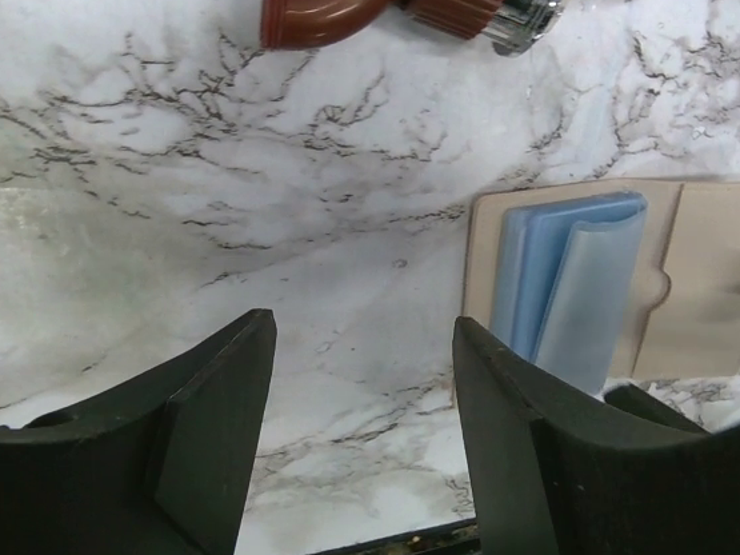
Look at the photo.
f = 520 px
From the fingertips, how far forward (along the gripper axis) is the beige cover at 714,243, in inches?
3.1
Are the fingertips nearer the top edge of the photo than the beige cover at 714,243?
no
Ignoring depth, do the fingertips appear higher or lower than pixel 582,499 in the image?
higher
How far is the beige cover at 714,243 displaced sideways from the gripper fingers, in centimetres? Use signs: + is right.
16.0
